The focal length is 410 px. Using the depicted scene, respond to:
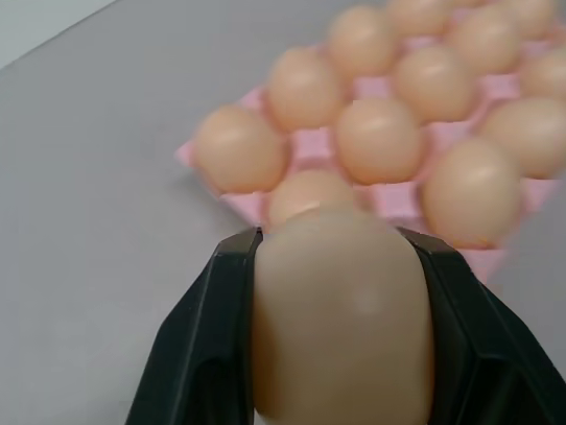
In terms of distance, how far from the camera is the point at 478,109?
0.650 feet

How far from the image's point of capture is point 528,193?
0.172m

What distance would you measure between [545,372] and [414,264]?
0.084 feet

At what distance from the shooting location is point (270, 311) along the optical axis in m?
0.071

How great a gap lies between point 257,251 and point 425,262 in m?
0.032

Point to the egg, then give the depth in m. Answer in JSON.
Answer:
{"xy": [340, 332], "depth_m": 0.067}

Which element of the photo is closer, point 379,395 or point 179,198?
point 379,395

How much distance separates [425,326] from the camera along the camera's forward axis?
7.0cm

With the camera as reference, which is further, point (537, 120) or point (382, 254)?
point (537, 120)

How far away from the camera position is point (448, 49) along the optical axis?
0.642 feet

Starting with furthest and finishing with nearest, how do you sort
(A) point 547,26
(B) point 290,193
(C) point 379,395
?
(A) point 547,26 > (B) point 290,193 > (C) point 379,395

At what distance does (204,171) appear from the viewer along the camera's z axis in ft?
0.559

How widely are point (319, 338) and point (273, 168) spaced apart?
0.112 meters

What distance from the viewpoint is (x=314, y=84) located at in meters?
0.186

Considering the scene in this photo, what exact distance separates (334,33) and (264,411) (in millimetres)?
186

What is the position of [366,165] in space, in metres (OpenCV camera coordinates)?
(0.034, -0.019, 0.171)

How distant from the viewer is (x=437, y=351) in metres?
0.069

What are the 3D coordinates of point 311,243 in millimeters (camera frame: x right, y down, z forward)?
(5, 6, 76)
